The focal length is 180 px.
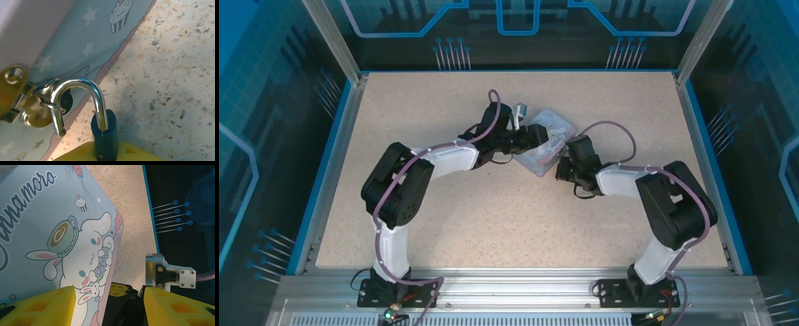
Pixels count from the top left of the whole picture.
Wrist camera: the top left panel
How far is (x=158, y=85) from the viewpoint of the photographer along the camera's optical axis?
0.098 m

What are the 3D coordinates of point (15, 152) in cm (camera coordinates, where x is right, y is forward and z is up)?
(-4.2, 7.8, -3.3)

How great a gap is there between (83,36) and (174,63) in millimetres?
53

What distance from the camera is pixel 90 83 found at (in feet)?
0.221

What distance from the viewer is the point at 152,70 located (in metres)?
0.101

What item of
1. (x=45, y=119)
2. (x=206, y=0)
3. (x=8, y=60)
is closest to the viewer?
(x=8, y=60)

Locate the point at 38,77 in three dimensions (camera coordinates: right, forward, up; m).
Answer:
(-0.026, 0.065, 0.001)

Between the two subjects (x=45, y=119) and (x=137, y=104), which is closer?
(x=45, y=119)

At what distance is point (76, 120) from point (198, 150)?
70 mm

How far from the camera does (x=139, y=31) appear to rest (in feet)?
0.353

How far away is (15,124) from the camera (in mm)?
68

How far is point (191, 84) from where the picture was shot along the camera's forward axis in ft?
0.304

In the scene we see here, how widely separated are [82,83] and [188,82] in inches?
2.33

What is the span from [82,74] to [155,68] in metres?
0.042

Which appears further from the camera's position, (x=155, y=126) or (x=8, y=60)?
(x=155, y=126)

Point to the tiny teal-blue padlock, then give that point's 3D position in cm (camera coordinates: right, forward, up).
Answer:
(104, 133), at (-0.1, 7.0, -2.2)

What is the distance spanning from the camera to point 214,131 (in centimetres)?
8.5

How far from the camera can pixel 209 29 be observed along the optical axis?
3.74 inches
